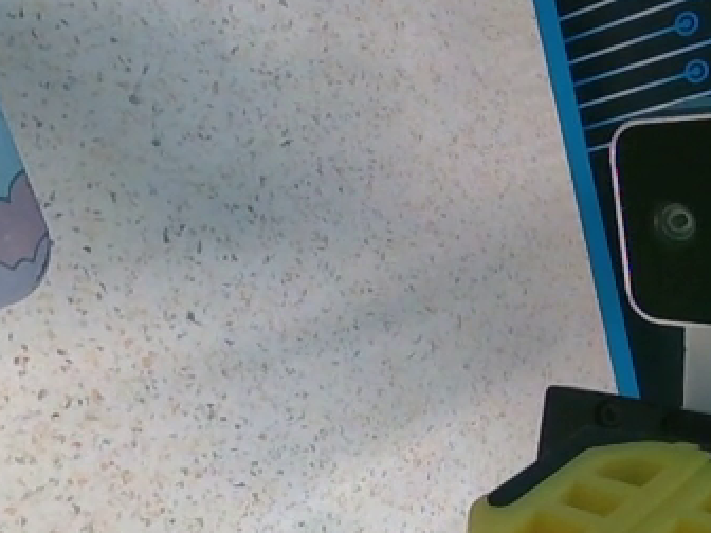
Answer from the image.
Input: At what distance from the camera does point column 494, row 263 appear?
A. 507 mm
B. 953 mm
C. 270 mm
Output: A
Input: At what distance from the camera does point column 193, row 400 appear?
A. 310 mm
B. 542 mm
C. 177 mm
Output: A
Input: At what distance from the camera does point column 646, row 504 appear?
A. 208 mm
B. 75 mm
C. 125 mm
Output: C
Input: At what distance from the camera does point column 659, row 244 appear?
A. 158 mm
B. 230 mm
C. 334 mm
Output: A
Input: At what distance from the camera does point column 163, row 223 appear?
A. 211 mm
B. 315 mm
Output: B
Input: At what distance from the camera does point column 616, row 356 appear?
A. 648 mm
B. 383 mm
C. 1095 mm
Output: A
